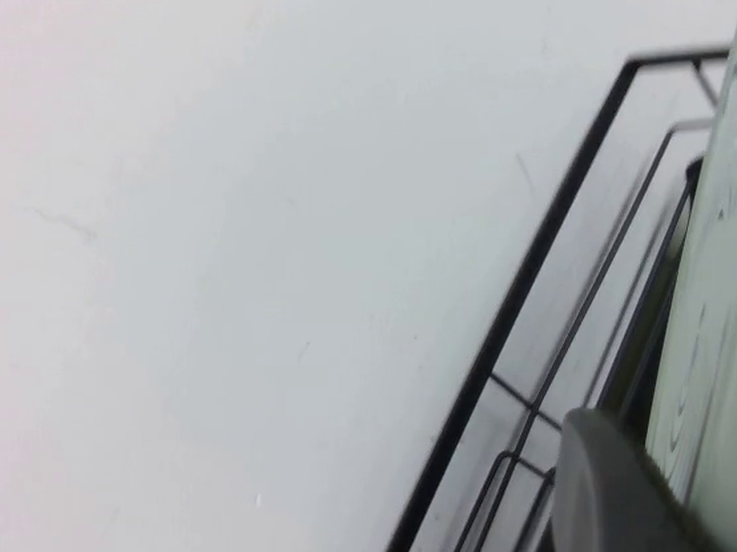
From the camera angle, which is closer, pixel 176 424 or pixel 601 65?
pixel 176 424

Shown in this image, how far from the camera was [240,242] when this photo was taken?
1.109 ft

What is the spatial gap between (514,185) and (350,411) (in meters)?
0.150

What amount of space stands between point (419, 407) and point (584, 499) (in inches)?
11.93

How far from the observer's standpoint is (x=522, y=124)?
0.429 m

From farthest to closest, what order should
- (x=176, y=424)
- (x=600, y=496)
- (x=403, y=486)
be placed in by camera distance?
(x=403, y=486) > (x=176, y=424) > (x=600, y=496)

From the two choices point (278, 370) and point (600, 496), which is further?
point (278, 370)

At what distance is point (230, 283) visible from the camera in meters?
0.336

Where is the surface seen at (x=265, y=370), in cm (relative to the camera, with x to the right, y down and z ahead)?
(-4.5, 4.1, 34.6)

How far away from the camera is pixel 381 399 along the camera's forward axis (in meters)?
0.384

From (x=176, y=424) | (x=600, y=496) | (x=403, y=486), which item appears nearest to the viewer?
(x=600, y=496)

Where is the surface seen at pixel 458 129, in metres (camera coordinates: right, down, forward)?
(0.045, -0.073, 0.403)

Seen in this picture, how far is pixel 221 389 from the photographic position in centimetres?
33.5

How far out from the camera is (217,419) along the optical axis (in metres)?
0.334

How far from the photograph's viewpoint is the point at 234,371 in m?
0.338

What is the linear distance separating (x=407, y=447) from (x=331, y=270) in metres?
0.097

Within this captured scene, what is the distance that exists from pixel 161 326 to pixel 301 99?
116 mm

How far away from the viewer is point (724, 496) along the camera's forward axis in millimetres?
98

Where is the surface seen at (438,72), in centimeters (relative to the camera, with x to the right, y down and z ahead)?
(3.4, -9.9, 39.2)

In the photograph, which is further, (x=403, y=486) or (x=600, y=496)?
(x=403, y=486)

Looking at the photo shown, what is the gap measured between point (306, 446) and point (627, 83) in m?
0.275

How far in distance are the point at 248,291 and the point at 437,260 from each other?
0.105 m

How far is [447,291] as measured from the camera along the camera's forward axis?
0.405 meters
